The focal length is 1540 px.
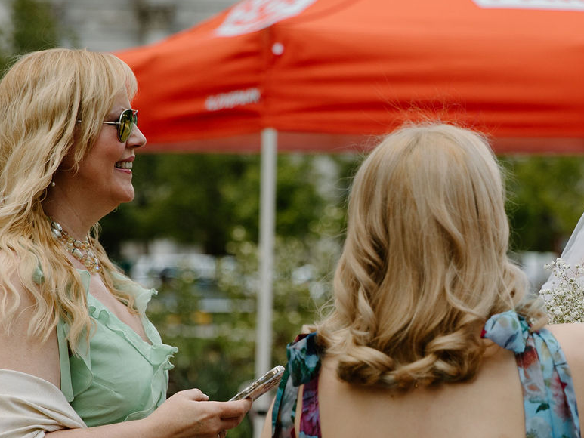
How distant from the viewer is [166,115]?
810 cm

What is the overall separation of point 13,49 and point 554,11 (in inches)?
1180

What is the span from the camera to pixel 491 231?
2.41 meters

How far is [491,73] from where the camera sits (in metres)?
7.50

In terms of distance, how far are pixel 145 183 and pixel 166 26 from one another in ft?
73.5

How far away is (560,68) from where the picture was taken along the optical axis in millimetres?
7509

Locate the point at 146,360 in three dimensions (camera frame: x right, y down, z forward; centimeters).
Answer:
(-28, 28, 306)

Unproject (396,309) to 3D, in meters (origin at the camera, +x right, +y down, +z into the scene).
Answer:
(0.16, 0.14, 2.39)

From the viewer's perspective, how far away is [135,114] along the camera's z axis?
3.16 metres

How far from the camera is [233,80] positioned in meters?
7.66

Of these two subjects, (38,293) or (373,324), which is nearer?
(373,324)

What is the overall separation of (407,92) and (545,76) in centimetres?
70

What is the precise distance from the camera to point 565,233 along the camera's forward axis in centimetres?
4670

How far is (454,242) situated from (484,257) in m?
0.06

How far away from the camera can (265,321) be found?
8.11 meters

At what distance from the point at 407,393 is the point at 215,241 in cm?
3665

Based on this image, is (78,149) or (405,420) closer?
(405,420)

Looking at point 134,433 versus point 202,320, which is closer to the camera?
point 134,433

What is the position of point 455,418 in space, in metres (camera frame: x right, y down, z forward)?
(0.25, 0.31, 2.38)

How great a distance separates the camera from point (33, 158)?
3.00 m

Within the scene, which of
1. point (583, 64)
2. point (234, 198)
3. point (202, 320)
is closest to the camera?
point (583, 64)

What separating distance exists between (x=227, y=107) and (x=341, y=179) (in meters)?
31.3

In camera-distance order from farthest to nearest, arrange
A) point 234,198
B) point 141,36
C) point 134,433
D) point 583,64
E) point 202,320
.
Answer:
1. point 141,36
2. point 234,198
3. point 202,320
4. point 583,64
5. point 134,433
